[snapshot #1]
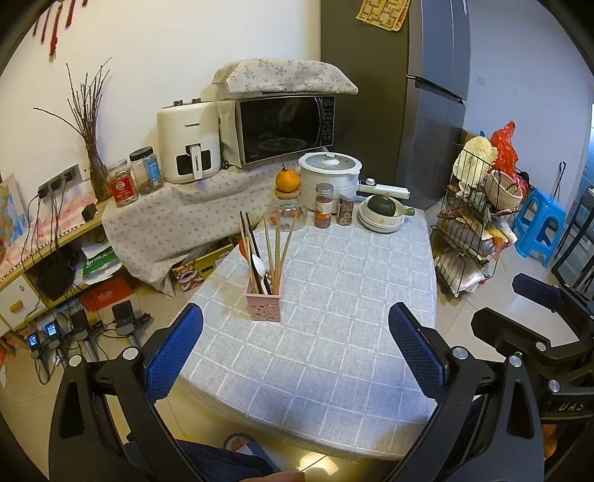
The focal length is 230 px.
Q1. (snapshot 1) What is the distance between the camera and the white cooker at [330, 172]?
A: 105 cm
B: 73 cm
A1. B

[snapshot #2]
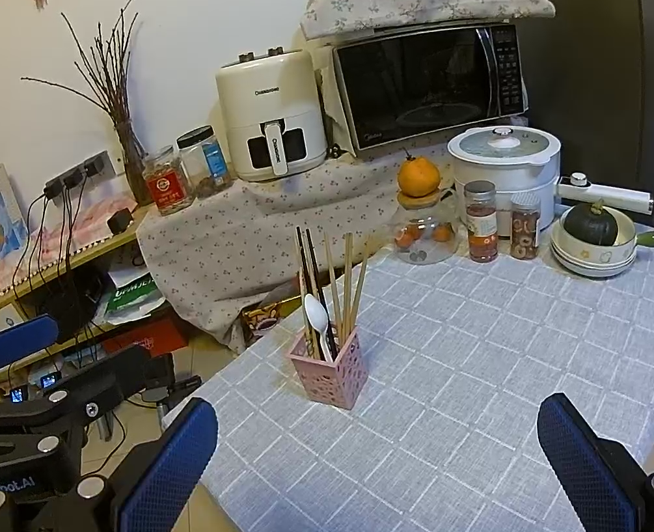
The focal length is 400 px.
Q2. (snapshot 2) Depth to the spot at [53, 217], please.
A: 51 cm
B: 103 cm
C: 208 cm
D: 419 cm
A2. B

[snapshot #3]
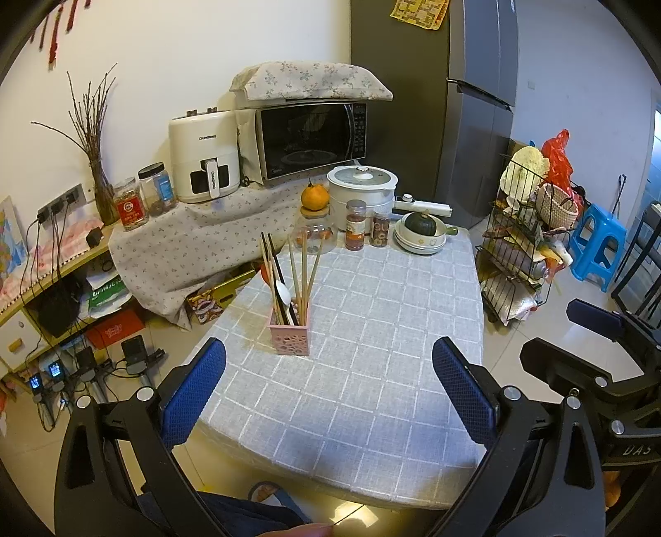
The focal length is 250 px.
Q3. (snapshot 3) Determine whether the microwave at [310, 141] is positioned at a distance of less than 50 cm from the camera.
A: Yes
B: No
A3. B

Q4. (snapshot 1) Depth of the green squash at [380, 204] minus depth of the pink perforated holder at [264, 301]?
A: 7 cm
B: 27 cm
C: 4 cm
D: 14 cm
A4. B

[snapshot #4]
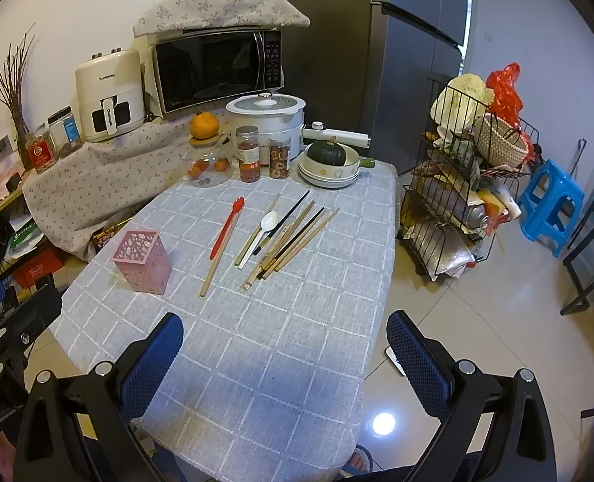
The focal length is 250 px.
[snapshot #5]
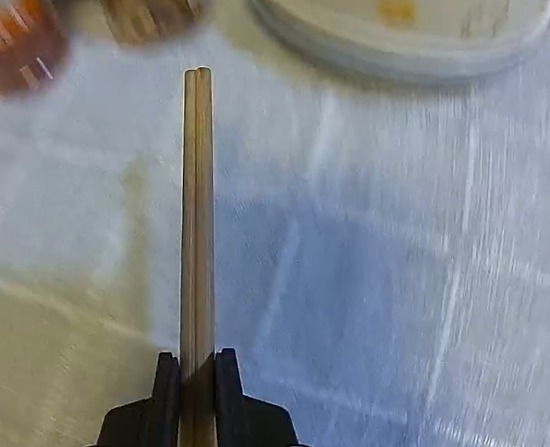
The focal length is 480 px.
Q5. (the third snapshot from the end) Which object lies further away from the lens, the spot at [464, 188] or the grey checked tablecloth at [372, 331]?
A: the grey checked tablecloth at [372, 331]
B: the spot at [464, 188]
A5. B

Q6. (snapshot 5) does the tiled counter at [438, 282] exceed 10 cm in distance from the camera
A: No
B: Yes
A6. B

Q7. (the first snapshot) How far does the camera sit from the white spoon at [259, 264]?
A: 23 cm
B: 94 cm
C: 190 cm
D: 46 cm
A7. D

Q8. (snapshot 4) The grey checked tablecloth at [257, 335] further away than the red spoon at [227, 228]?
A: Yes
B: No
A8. B

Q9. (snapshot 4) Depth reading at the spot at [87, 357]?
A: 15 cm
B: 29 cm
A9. B

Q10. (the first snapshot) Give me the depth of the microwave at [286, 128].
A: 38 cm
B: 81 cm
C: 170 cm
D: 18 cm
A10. B

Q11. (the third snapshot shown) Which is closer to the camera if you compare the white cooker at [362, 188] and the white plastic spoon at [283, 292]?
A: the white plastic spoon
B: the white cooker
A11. A

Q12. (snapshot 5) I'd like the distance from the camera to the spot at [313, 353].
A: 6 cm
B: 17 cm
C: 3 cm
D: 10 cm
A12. B

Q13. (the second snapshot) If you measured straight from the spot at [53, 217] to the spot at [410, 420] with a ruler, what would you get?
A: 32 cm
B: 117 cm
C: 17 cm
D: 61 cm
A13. B

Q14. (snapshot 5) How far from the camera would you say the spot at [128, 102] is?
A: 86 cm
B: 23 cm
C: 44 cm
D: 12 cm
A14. B

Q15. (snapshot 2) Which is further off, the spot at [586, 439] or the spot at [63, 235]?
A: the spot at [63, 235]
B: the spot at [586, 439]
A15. A

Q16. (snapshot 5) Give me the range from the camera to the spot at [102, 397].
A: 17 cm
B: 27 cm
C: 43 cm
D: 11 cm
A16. A

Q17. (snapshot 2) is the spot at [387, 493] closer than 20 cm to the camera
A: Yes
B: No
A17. B

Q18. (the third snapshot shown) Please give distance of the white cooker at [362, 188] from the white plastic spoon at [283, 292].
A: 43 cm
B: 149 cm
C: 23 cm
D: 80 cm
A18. A

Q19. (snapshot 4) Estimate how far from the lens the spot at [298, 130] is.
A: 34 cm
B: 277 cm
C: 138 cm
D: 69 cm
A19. D

